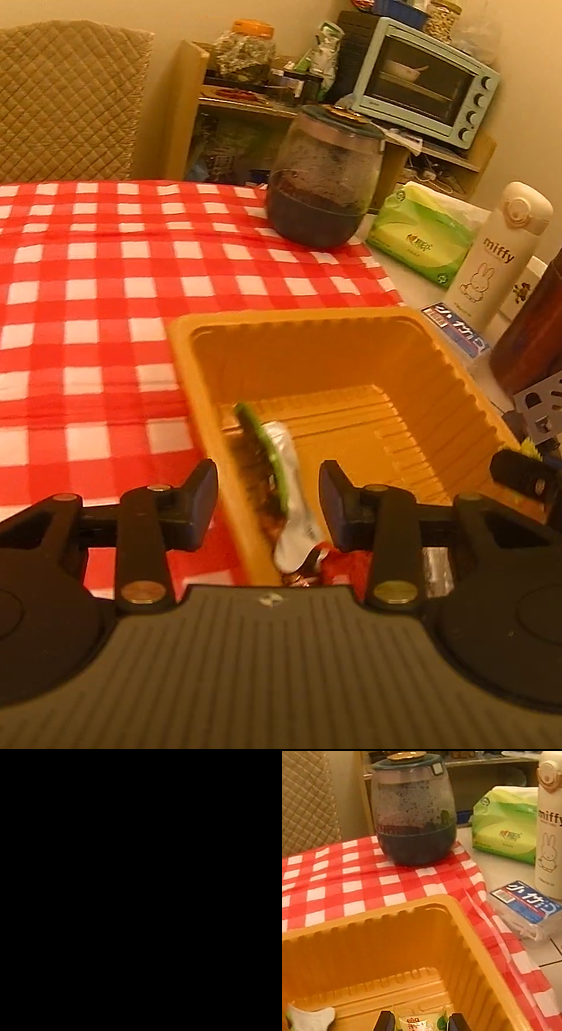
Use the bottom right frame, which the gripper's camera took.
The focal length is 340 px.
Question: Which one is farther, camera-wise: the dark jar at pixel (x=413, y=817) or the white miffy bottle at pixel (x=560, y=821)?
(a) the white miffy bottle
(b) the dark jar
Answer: (b)

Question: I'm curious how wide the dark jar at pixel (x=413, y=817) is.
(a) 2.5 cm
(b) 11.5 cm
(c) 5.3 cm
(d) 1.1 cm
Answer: (b)

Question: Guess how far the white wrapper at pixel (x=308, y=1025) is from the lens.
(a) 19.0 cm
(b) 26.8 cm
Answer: (b)

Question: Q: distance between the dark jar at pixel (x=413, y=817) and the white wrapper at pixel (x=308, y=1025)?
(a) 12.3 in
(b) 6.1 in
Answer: (a)

